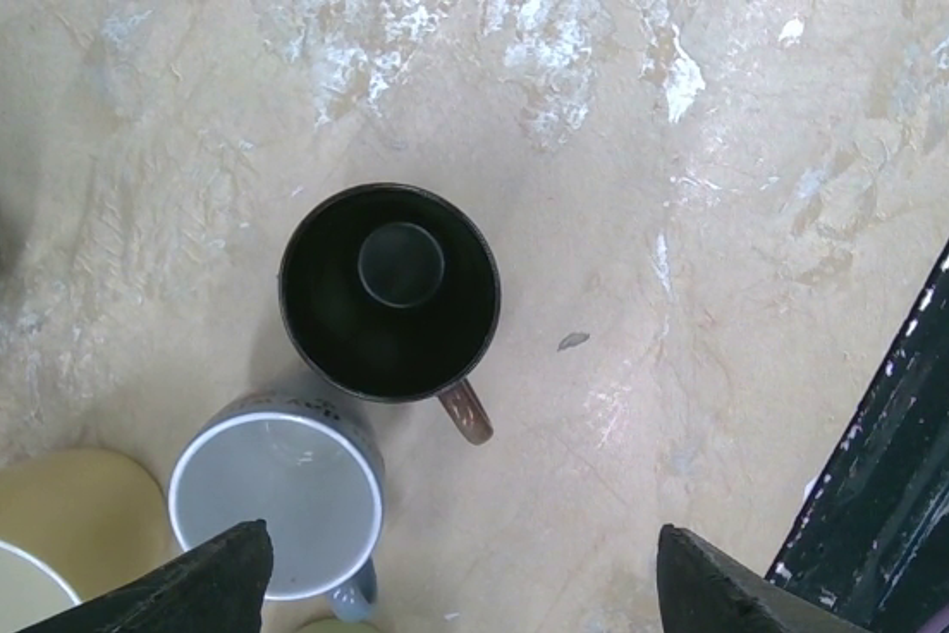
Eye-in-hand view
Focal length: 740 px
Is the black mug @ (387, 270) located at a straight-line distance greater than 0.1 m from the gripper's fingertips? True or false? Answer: true
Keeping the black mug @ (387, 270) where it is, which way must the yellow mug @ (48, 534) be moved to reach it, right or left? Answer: right
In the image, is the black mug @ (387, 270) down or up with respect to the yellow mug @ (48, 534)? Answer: up
